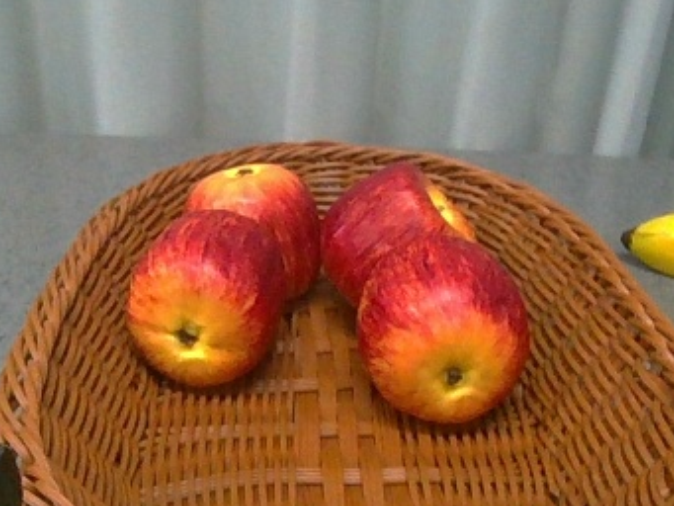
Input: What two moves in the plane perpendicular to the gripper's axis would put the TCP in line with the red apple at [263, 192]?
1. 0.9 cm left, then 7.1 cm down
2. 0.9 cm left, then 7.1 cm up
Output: 1. 0.9 cm left, then 7.1 cm down
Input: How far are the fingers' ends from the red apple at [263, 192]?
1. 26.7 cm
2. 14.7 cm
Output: 1. 26.7 cm
